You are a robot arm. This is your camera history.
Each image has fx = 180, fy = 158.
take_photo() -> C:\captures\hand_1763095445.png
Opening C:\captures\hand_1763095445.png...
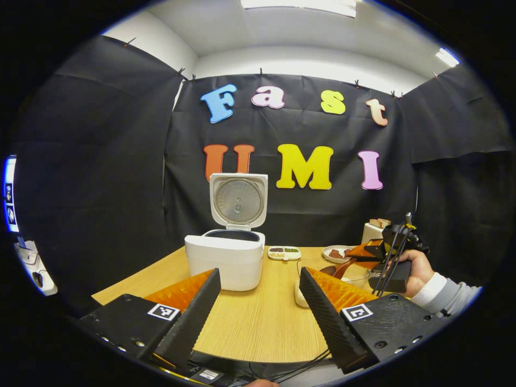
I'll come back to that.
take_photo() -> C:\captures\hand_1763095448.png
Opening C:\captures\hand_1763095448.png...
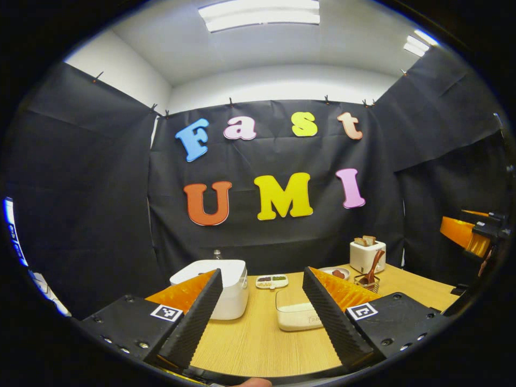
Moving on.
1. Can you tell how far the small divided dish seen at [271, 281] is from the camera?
29.7 inches
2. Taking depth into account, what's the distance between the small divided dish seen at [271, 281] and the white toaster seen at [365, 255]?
18.9 inches
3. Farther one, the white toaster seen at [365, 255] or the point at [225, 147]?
the point at [225, 147]
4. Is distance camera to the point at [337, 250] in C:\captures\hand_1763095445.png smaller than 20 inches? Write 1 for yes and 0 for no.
0
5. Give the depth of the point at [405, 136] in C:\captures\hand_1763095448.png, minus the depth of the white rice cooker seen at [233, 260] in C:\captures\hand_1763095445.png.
15.5 inches
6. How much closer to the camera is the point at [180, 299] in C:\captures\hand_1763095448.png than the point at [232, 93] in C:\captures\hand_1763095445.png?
37.4 inches
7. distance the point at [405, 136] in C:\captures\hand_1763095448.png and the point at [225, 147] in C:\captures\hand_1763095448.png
51.0 inches
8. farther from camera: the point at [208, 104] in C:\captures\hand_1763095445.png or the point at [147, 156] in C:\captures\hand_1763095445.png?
the point at [208, 104] in C:\captures\hand_1763095445.png
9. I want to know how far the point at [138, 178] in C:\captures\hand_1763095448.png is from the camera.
37.9 inches
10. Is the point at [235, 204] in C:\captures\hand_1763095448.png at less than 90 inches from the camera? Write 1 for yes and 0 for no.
1
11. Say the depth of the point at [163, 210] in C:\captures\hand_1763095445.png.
39.9 inches
